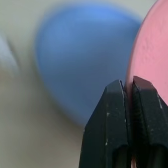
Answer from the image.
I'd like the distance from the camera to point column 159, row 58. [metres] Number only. 0.124
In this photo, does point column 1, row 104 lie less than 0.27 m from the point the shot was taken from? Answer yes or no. yes
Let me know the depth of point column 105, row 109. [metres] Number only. 0.071
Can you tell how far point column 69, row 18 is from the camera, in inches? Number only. 10.5
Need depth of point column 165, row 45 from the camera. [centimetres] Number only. 12.9
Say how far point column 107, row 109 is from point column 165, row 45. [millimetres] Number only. 83
